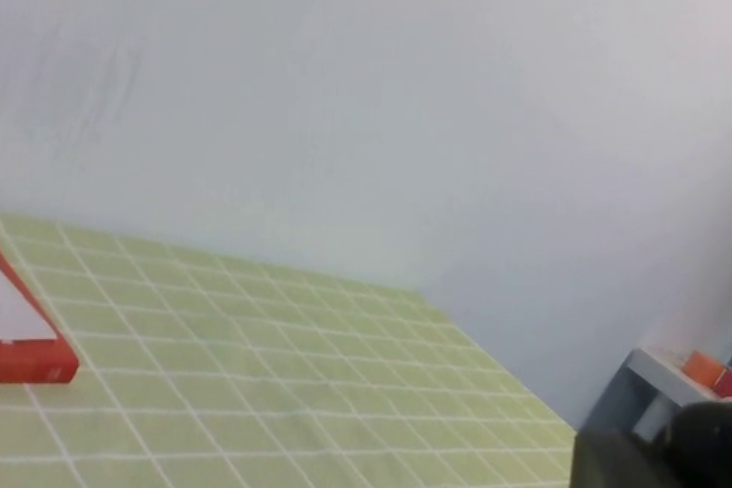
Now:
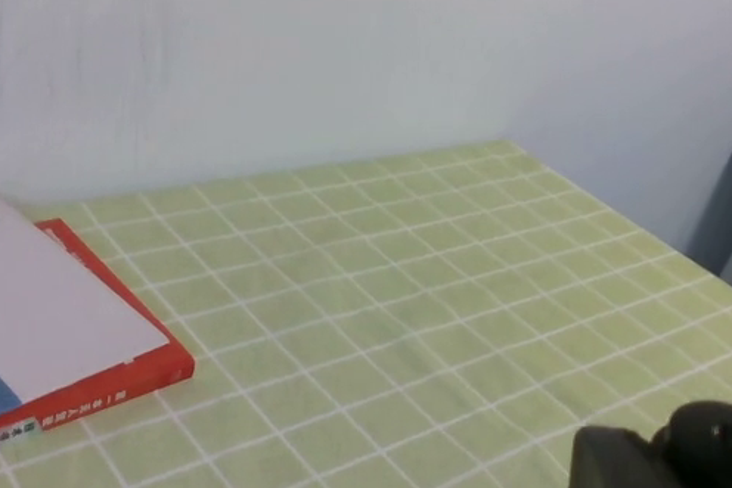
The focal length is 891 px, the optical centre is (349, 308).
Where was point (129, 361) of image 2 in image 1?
[7, 342]
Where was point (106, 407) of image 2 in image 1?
out of view
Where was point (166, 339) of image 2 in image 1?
[53, 335]
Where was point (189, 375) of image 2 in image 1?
[68, 379]
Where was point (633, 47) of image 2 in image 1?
[547, 245]
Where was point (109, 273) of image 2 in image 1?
[9, 266]
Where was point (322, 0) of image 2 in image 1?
[284, 98]
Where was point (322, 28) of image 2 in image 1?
[278, 125]
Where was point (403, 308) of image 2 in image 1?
[302, 390]
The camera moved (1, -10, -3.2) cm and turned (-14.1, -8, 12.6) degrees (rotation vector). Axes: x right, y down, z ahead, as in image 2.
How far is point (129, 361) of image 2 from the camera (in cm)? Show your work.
In image 1: (7, 342)
Lens distortion: small
With the camera's turn undone = (7, 342) rotated by (14.1, 8, -12.6) degrees = (131, 184)
Disparity in y = 184 - 361 = -177 px
Pixels from centre = 184 - 308 = -124 px
Depth = (focal length * move down - pixels from centre * move ahead) / disparity = (891 * (-10) - (-124) * (-3.2)) / (-177) = (-8910 - 396.8) / (-177) = -9306.8 / (-177) = 52.6 cm
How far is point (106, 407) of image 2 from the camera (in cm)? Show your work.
In image 1: out of view, so can't triangulate
Depth ~ 51.1 cm
